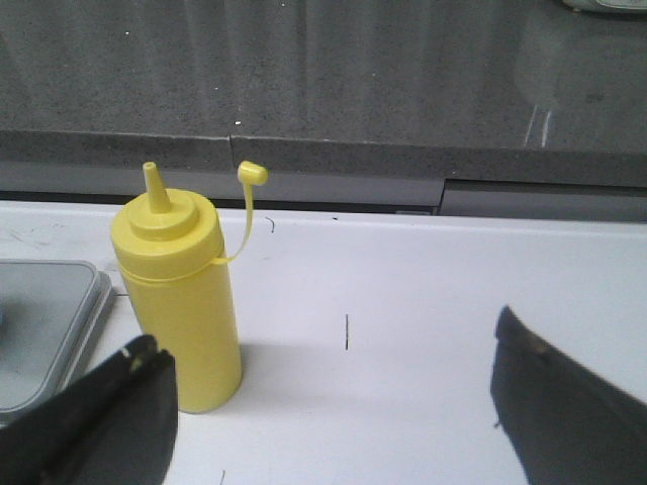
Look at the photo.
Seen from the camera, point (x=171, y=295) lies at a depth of 28.5 cm.
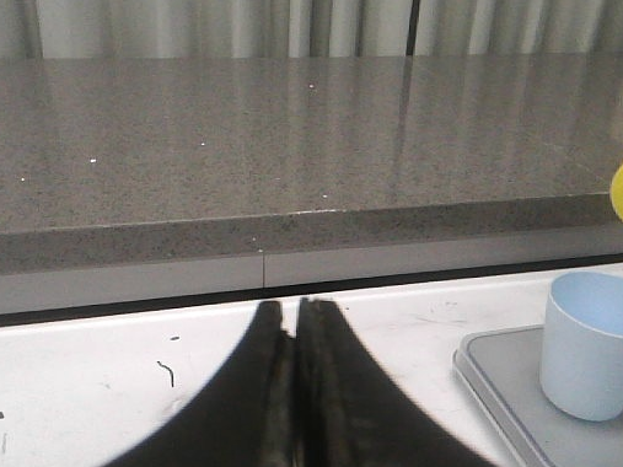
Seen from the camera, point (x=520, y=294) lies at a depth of 63.1 cm.
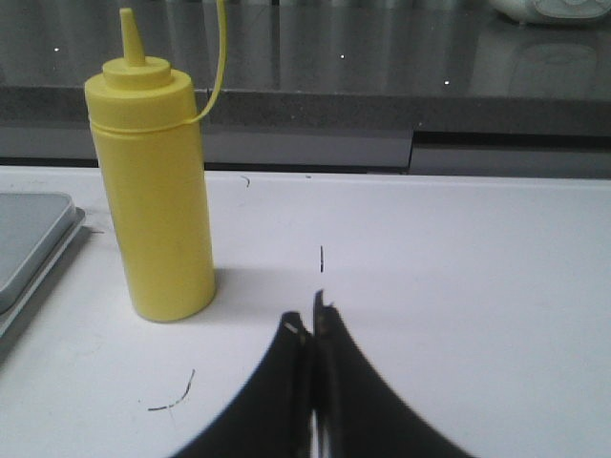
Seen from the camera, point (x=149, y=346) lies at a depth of 31.7 cm.
